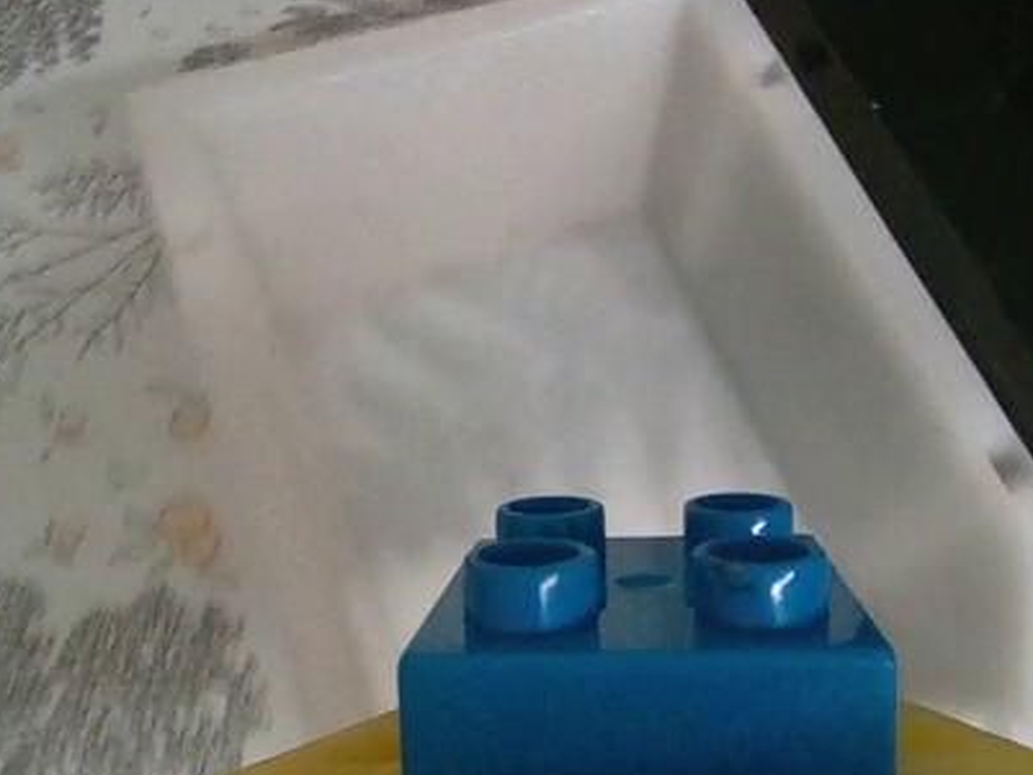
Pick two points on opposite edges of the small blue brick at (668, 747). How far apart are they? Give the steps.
Actual span ≈ 3.2 cm
Endpoints: (403, 747), (895, 747)
Span in the image = 895 − 403 = 492 px
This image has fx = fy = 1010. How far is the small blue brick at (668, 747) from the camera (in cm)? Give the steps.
Distance from the camera = focal length × actual span / span in the image = 1010 × 3.2 / 492 = 6.6 cm
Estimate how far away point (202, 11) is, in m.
0.288
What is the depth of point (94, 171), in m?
0.262
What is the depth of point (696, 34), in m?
0.216
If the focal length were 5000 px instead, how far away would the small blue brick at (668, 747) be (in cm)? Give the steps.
Distance from the camera = focal length × actual span / span in the image = 5000 × 3.2 / 492 = 32.5 cm
